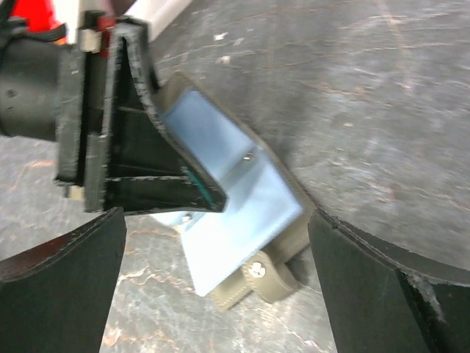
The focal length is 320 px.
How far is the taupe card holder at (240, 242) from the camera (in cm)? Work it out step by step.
Real size ≈ 16.6 cm
Opposite edges: (163, 84), (282, 298)
Size in the image = sqrt((282 - 163)^2 + (298 - 84)^2) = 245 px
Distance from the camera = focal length * real size / size in the image = 320 * 16.6 / 245 = 21.7 cm
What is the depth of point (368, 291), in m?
0.090
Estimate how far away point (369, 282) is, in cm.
8.9
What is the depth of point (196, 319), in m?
0.249
